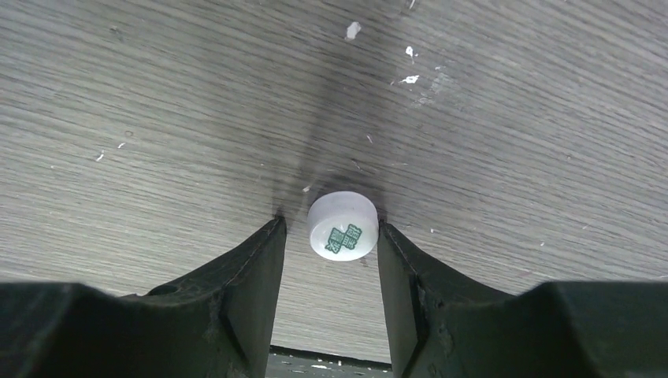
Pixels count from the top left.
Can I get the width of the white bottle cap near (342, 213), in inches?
about 1.1 in
